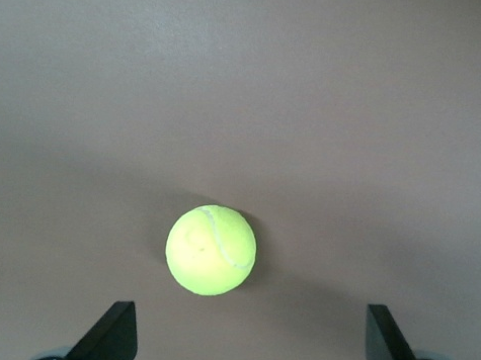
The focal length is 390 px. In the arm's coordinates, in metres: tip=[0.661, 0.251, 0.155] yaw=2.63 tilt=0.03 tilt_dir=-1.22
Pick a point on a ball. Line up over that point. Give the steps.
Ball: at (210, 250)
Where the gripper would land: (269, 226)
Error right in the image ≈ -0.036 m
Error up in the image ≈ -0.001 m
Image right, in the arm's axes = (cos(yaw), sin(yaw)) = (cos(2.63), sin(2.63)) = (-0.872, 0.490)
Image up, in the arm's axes = (-sin(yaw), cos(yaw)) = (-0.490, -0.872)
Move = error right × image right + error up × image up = -0.036 × (-0.872, 0.490) + (-0.001) × (-0.490, -0.872) = (0.032, -0.017) m
Goal = tip + move = (0.661, 0.251) + (0.032, -0.017) = (0.693, 0.234) m
Length of the move = √(0.032² + (-0.017)²) = 0.036 m
Lined up before moving (within 0.02 m)? 0.036 ≥ 0.02, so no
